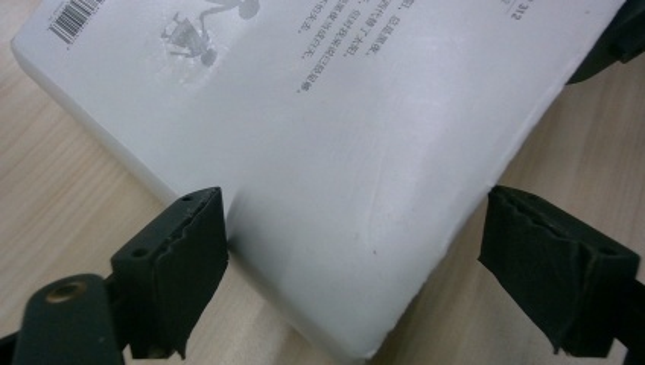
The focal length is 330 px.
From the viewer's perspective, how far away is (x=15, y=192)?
168mm

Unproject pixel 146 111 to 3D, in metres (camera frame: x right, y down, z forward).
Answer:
(-0.067, -0.027, 0.125)

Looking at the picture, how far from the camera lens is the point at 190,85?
0.120m

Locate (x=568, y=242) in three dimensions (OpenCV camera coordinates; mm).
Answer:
(47, 12, 63)

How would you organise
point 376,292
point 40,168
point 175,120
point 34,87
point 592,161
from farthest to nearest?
point 34,87, point 40,168, point 592,161, point 175,120, point 376,292

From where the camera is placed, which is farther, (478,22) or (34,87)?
(34,87)

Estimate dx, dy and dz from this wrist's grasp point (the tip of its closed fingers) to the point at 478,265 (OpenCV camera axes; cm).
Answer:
(5.1, 2.5, 1.5)

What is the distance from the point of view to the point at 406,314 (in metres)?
0.124

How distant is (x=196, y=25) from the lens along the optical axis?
0.122 meters

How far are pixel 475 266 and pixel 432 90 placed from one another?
0.243ft

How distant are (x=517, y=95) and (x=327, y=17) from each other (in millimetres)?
62

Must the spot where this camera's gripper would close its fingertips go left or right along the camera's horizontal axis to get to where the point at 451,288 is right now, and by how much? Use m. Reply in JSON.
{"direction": "right", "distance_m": 0.039}

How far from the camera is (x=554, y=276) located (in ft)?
0.218

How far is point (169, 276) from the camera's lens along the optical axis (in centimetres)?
6.3

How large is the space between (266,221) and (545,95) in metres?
0.080

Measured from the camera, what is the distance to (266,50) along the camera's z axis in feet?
0.363

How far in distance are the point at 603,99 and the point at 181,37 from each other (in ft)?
0.616

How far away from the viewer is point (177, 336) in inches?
2.57

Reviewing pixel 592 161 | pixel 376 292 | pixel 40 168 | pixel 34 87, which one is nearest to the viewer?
pixel 376 292

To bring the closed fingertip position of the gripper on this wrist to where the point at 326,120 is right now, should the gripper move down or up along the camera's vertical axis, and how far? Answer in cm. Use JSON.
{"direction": "up", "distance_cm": 2.6}

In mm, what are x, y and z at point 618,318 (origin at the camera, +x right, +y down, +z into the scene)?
(52, 24, 58)

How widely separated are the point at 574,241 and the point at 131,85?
148 millimetres

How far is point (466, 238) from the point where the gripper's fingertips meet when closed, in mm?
54

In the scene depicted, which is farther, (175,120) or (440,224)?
(175,120)

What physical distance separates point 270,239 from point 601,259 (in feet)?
0.228

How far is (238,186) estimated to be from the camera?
0.093 m
